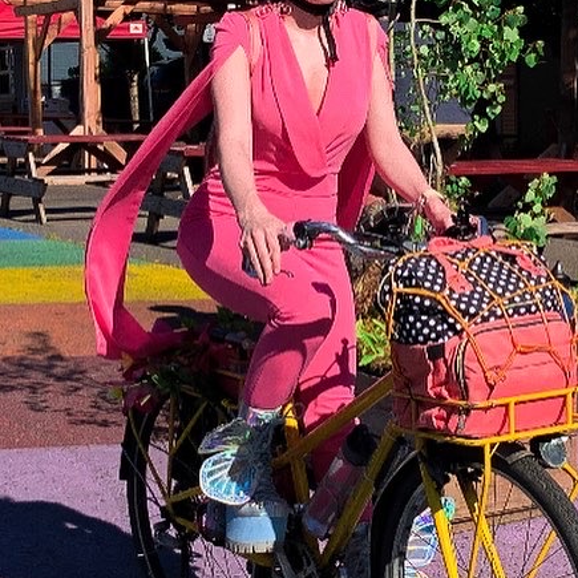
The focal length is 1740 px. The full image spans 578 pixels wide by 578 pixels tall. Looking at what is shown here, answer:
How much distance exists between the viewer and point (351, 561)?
12.9ft

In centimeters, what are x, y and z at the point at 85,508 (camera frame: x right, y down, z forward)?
(-73, 79, 624)

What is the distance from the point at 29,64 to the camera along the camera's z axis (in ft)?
75.3

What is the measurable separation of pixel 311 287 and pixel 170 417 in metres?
0.83

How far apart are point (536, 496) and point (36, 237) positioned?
13.4 m

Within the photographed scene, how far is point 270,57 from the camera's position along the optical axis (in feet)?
13.4

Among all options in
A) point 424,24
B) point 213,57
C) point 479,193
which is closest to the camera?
point 213,57

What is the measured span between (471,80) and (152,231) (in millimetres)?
8492

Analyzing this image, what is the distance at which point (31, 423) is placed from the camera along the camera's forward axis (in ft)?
25.3

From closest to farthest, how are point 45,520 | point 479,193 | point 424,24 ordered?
point 45,520 → point 424,24 → point 479,193

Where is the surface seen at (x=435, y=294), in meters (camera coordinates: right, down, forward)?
(0.28, 0.01, 3.38)

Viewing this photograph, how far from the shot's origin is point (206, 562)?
4.90 meters

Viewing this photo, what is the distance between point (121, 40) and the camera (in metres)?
32.3

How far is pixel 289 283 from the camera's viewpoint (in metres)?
3.99

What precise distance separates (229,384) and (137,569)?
1222 millimetres

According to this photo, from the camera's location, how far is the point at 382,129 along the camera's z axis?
430 centimetres

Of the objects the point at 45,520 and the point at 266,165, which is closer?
the point at 266,165

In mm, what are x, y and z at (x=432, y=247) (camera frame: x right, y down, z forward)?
(291, -84, 3525)

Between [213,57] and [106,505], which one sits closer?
[213,57]

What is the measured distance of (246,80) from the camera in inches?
159

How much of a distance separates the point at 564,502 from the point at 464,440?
0.24m

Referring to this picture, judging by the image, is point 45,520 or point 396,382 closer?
point 396,382

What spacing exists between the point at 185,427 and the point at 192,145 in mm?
12637
